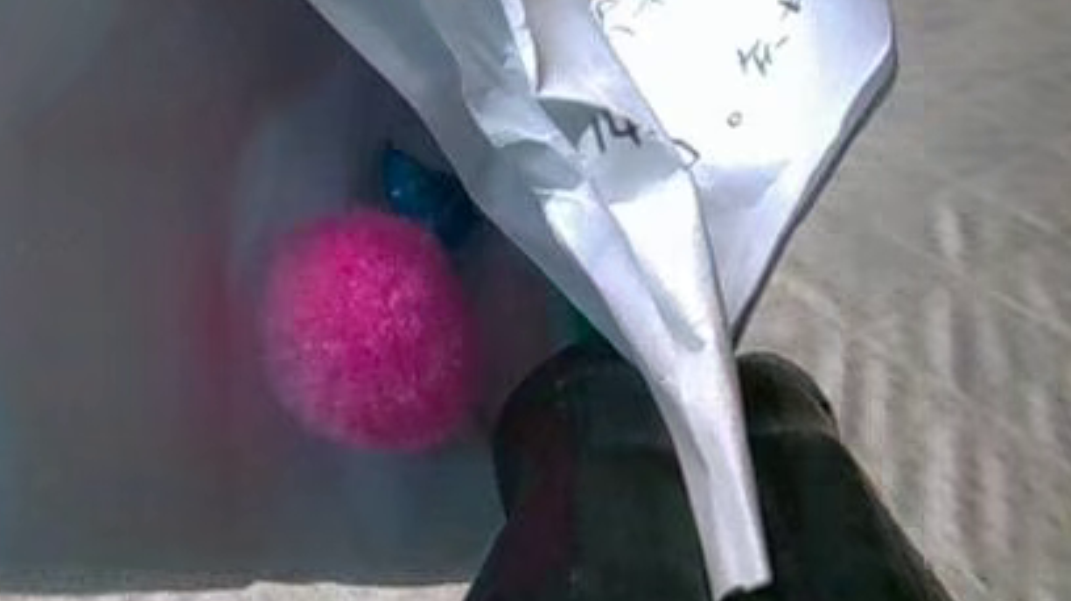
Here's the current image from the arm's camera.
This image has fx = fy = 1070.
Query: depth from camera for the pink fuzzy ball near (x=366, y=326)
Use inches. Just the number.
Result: 4
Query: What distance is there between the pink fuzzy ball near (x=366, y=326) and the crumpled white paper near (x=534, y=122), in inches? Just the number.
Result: 1
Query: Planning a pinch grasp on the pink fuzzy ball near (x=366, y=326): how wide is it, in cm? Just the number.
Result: 2
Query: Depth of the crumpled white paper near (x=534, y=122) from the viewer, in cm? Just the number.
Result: 9
